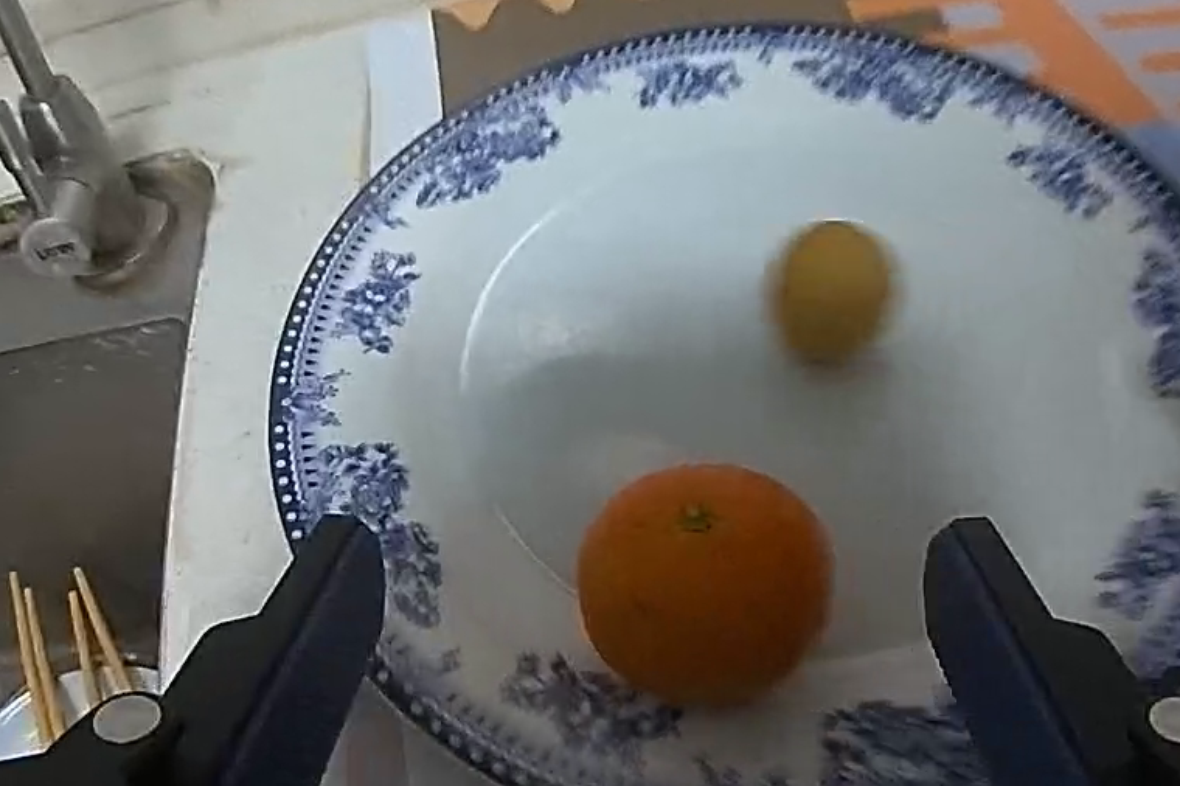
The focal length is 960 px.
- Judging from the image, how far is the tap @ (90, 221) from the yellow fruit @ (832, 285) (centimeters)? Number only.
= 19.7
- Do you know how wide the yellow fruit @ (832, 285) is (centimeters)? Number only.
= 2.4
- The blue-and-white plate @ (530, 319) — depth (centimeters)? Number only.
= 21.2
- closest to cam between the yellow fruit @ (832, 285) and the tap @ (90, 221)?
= yellow fruit
